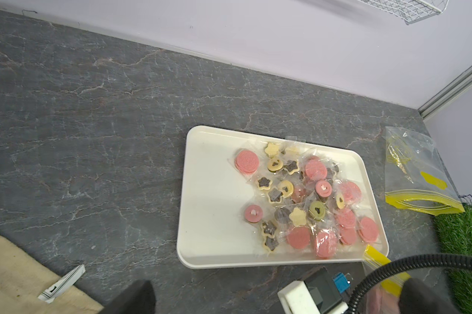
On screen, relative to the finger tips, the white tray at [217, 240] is higher.
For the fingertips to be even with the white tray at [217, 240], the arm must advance 22.9 cm.
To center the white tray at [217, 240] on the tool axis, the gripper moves 8.3 cm to the left and 20.2 cm down.
